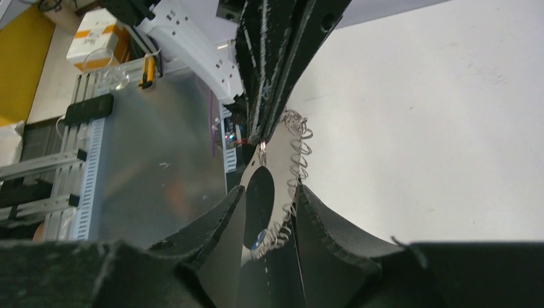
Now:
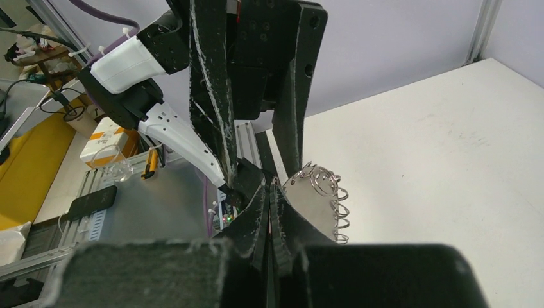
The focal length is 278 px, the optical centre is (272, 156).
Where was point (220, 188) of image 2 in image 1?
[227, 105]
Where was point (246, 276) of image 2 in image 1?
on the gripper
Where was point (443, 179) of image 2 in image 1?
[451, 115]
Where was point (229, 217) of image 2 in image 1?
[231, 135]
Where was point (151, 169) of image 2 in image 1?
[149, 79]
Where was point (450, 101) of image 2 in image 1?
[478, 29]
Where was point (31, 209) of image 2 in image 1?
[22, 108]
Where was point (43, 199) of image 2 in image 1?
[32, 99]
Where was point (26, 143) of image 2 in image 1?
[0, 34]
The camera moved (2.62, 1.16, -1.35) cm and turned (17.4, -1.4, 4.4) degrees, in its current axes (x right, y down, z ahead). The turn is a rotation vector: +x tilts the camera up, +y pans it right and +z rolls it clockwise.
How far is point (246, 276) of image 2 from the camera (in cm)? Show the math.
Match in image 1: it moves with the camera, so can't triangulate
Depth by eye ≈ 4.8 cm
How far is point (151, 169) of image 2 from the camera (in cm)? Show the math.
Match in image 1: (149, 79)
Lens distortion: small
Without the rotation = (149, 79) rotated by (-17.4, 1.4, -4.4) degrees = (159, 174)
Shift in x = 159 - 151 = 8 px, too small to triangulate
Depth by eye ≈ 82.5 cm
